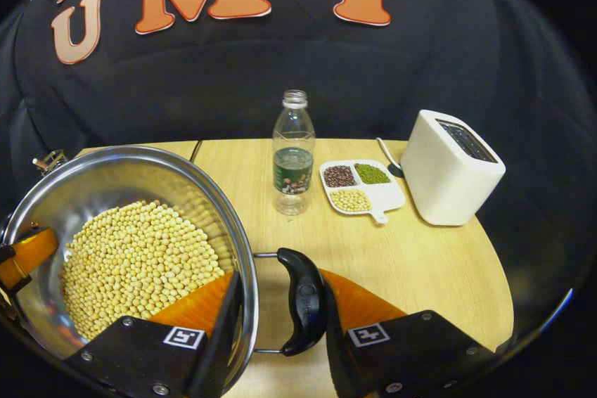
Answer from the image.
Quick check: the bottle located at (294, 130) wider than 9 cm?

No

I want to know how far the white appliance located at (454, 169) is from the bottle located at (294, 130).

23.3 cm

Report the depth value at the white appliance located at (454, 169).

23.9 cm

